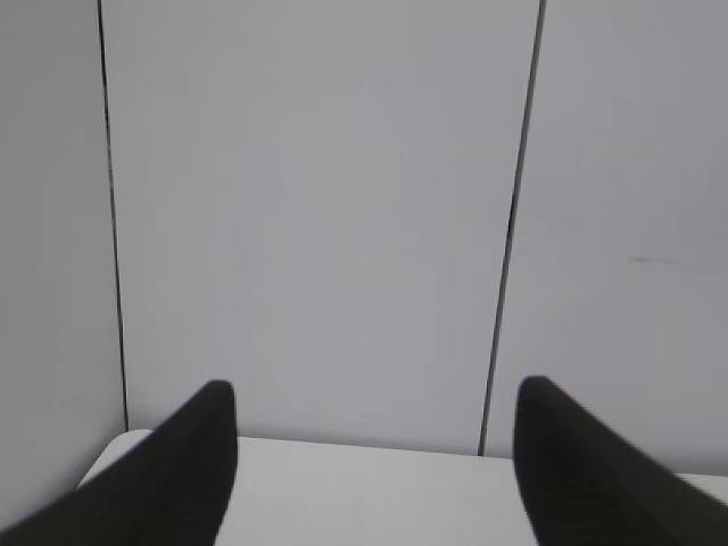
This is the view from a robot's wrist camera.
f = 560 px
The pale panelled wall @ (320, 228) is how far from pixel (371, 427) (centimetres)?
22.9 cm.
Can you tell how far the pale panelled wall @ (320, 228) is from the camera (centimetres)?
54.3 cm.
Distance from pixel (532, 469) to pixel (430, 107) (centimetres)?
42.7 cm.
